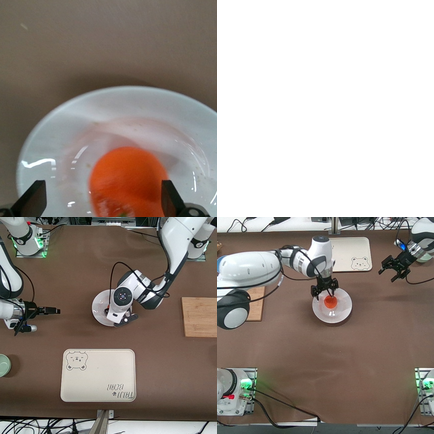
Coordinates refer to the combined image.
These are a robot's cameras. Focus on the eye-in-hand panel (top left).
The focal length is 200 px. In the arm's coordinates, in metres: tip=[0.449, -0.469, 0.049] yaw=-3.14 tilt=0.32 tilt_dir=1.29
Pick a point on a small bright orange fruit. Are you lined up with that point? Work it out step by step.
Small bright orange fruit: at (128, 194)
Spot straight below the gripper: (104, 184)
Error right in the picture ≈ 0.020 m
Error up in the picture ≈ -0.003 m
Picture right, in the arm's axes = (cos(yaw), sin(yaw)) = (cos(-3.14), sin(-3.14)) = (-1.000, -0.002)
Picture up, in the arm's axes = (-sin(yaw), cos(yaw)) = (0.002, -1.000)
Move = error right × picture right + error up × picture up = 0.020 × (-1.000, -0.002) + (-0.003) × (0.002, -1.000) = (-0.020, 0.003) m
New position = tip + move = (0.449, -0.469) + (-0.020, 0.003) = (0.429, -0.466) m
Length of the move = √((-0.020)² + 0.003²) = 0.02022 m
Lined up (within 0.02 m)? 0.02022 ≥ 0.02, so no
